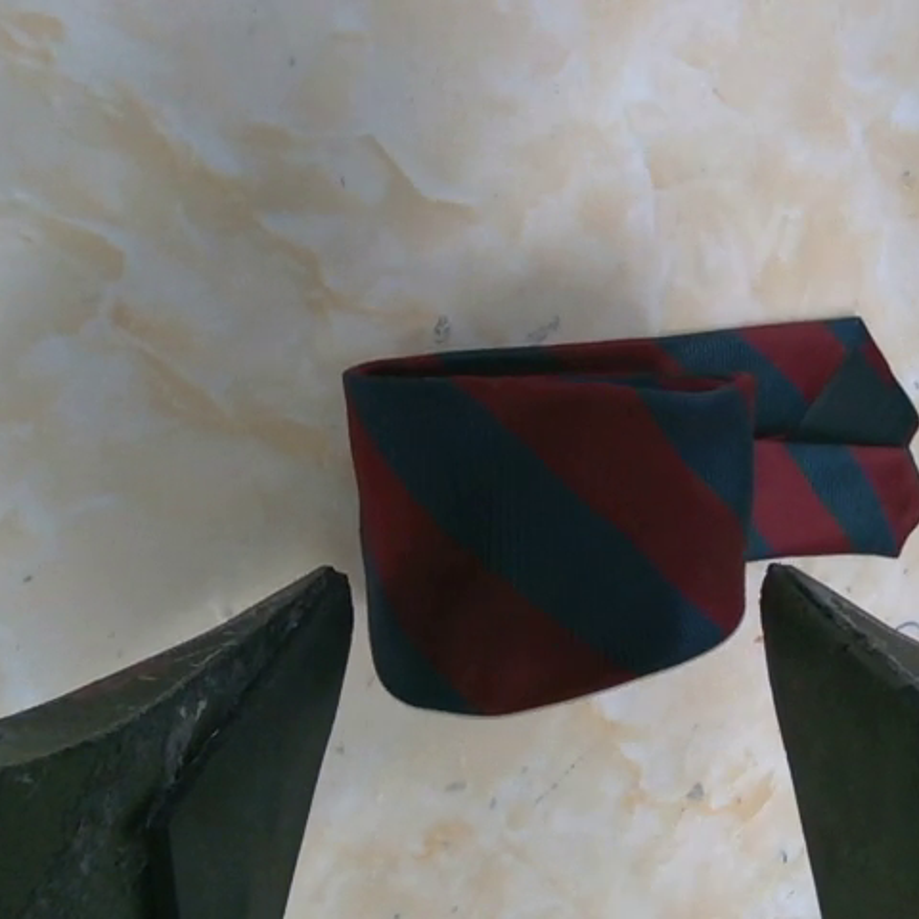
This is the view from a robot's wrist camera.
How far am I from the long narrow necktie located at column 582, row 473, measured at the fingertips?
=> 21 millimetres
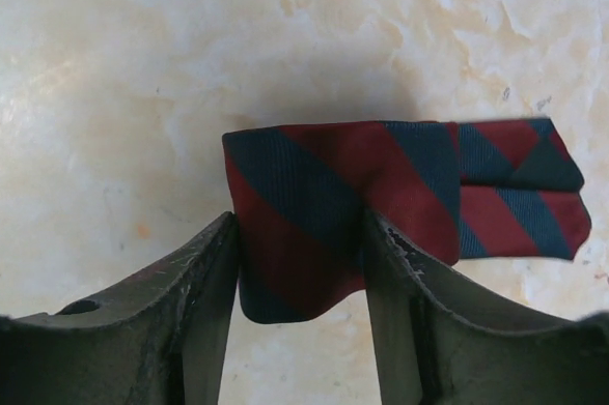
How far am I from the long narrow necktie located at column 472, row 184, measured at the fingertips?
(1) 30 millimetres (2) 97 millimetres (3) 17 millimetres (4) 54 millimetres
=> 2
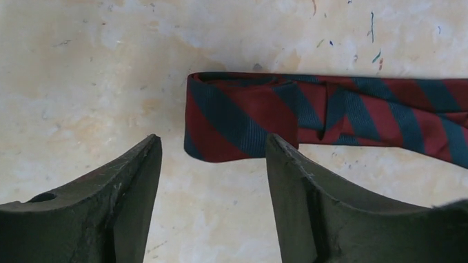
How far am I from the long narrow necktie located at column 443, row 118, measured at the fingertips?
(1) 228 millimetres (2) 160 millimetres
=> 1
